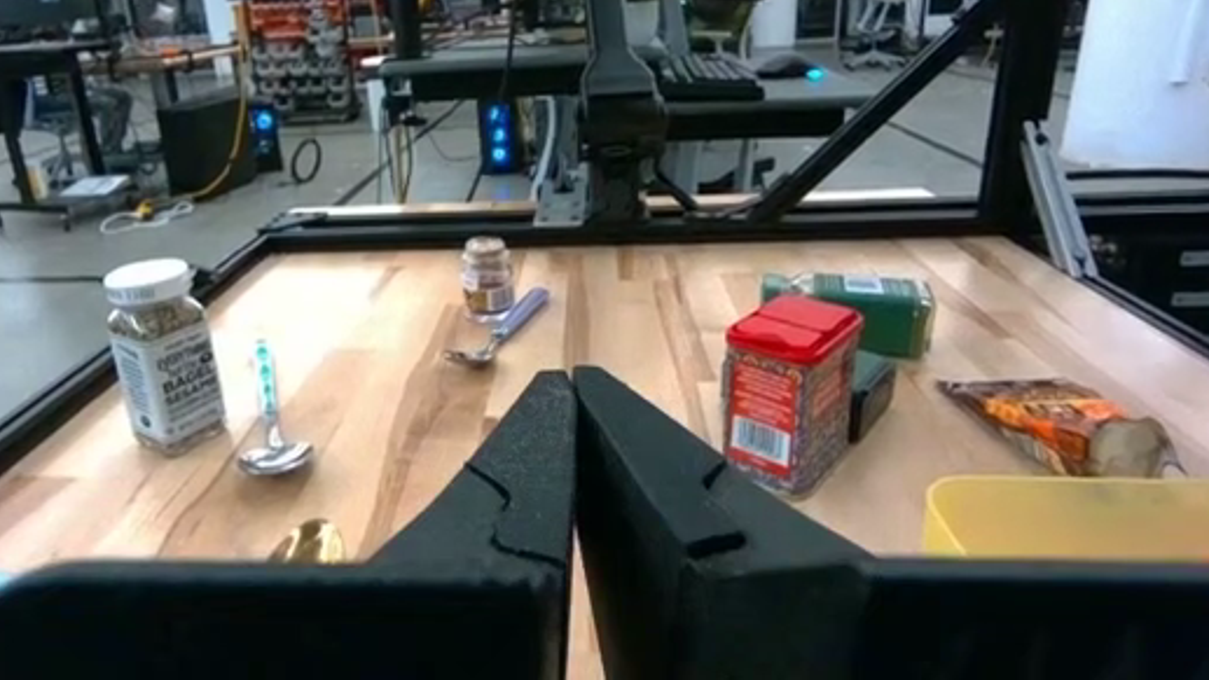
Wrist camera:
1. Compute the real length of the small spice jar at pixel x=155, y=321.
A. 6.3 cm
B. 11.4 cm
B
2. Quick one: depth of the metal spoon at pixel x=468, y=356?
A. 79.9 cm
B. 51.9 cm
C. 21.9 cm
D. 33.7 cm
B
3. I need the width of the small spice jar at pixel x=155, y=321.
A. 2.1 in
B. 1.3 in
A
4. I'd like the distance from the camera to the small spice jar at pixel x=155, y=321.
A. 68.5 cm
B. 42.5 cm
B
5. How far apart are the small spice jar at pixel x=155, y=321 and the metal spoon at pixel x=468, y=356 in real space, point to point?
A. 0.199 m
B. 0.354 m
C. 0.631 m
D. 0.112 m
A
